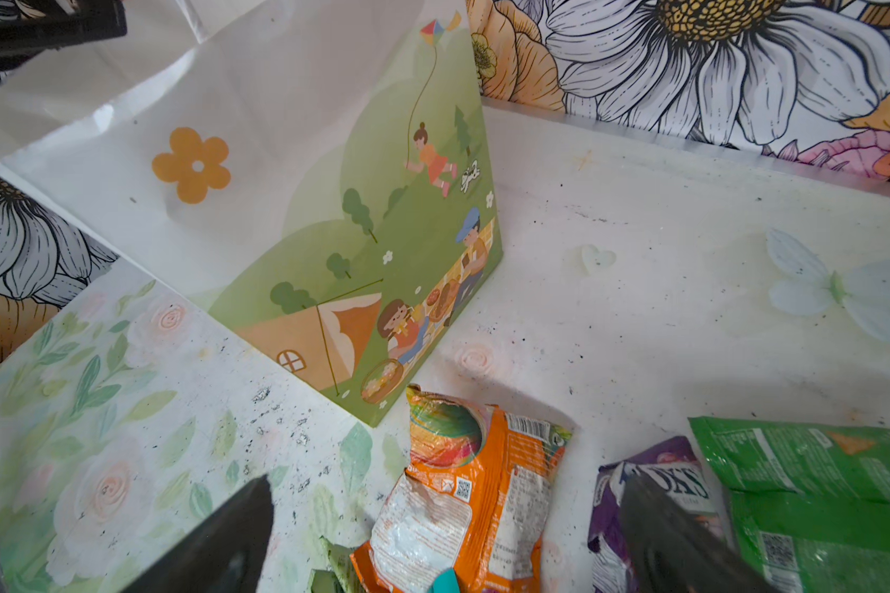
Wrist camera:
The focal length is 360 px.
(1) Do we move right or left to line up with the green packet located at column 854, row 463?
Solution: right
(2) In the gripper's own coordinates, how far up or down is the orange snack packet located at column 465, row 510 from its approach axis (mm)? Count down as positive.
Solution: 128
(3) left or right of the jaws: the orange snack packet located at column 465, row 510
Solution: right
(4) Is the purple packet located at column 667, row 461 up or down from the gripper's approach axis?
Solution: down
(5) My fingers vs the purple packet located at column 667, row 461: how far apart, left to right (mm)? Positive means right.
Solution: 152
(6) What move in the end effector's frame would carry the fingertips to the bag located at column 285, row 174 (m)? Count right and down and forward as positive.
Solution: -0.069, -0.061, 0.102
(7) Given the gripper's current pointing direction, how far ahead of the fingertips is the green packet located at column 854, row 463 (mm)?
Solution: 67
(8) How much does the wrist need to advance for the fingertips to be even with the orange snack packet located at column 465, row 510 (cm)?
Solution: 8.2
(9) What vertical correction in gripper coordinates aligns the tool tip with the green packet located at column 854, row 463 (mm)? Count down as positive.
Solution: 72
